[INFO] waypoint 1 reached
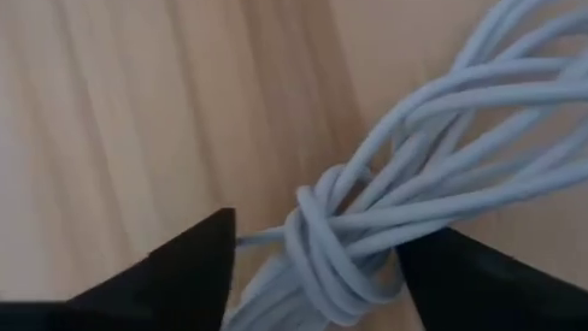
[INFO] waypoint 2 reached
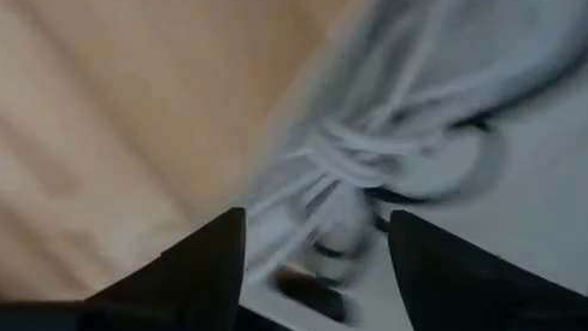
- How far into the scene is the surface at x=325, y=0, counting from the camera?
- approximately 179 millimetres
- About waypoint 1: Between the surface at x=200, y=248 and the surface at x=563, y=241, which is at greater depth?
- the surface at x=563, y=241
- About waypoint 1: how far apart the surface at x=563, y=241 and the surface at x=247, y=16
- approximately 111 millimetres
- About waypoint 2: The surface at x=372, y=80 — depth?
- approximately 195 millimetres
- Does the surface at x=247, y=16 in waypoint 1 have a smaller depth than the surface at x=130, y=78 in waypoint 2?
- yep
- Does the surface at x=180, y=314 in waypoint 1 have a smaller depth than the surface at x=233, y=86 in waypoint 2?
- yep
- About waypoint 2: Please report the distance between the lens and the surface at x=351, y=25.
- approximately 184 millimetres
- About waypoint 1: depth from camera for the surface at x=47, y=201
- approximately 132 millimetres
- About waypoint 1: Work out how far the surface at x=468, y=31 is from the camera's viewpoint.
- approximately 109 millimetres
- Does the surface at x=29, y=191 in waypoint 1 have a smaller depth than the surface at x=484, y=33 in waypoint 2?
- yep
